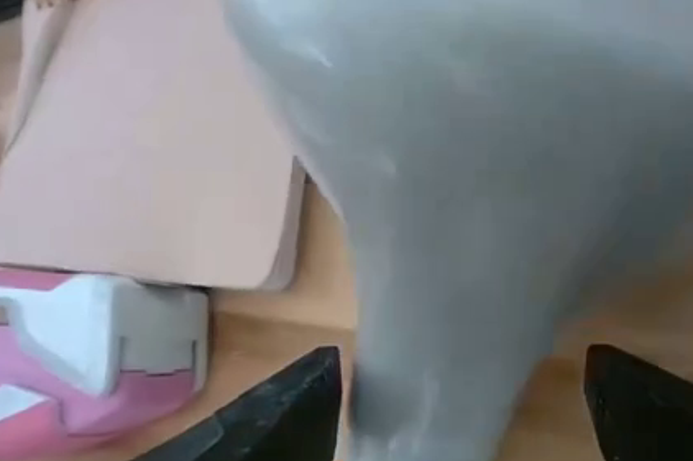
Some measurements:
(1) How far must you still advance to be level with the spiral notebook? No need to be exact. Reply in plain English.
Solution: Around 8 centimeters forward.
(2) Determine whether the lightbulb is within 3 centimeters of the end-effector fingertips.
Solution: No.
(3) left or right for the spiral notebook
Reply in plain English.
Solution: Left!
